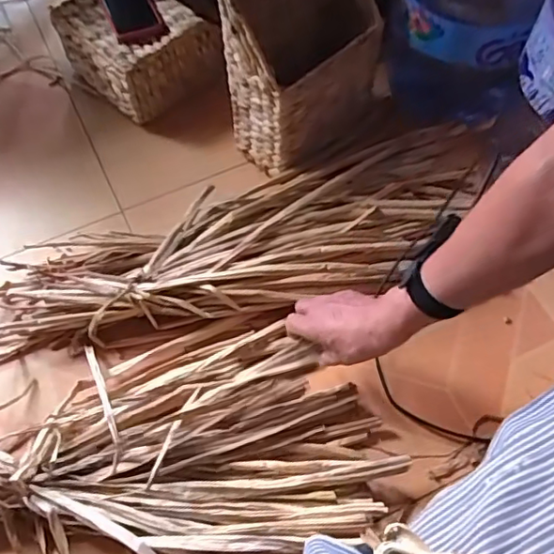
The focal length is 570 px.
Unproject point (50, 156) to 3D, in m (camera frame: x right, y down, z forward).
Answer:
(-0.389, -0.199, 1.001)

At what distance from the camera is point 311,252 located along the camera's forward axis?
2.701 feet

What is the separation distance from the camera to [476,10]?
81.3 centimetres

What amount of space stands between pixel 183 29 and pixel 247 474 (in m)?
0.713

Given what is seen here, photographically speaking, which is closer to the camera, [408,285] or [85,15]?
[408,285]

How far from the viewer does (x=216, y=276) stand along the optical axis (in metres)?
0.793

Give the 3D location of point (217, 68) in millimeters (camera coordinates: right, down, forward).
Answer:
(-104, -353, 1036)

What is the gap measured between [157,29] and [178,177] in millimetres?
231

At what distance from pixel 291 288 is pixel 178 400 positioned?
22.0cm

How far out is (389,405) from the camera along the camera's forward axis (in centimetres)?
75.5

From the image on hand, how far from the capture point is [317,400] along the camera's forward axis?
0.756m

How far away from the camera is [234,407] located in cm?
70.5

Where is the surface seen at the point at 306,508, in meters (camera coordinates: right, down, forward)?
(0.035, 0.275, 0.647)

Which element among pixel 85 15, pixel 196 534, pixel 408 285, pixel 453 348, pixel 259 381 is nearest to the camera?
pixel 408 285

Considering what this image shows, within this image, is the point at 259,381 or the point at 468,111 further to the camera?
the point at 468,111

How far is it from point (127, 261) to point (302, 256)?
0.856ft

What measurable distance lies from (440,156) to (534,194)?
0.567 meters

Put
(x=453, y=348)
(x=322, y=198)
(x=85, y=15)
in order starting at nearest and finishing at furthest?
(x=453, y=348) → (x=322, y=198) → (x=85, y=15)

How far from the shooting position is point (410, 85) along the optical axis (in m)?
1.067

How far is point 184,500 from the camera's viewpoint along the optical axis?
2.132 feet

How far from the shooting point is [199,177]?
0.975 metres

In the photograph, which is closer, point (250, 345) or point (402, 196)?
point (250, 345)

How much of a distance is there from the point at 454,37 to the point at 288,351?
49.5cm
